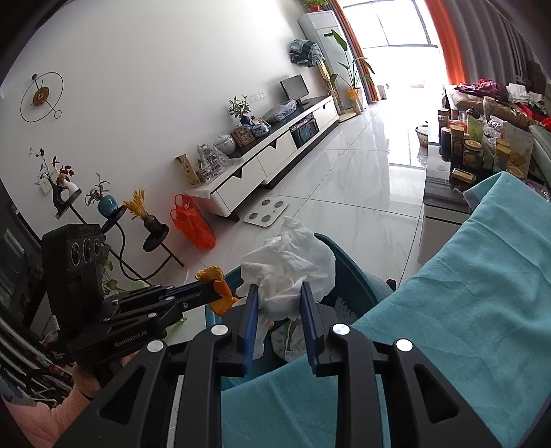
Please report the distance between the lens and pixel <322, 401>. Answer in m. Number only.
0.11
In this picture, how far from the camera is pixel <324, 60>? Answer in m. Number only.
2.04
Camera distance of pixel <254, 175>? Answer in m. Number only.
1.65
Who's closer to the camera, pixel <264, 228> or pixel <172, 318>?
pixel <172, 318>
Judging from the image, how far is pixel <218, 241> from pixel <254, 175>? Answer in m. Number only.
0.60
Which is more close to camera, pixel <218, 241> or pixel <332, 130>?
pixel <218, 241>
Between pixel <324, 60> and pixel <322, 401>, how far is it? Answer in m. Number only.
3.23
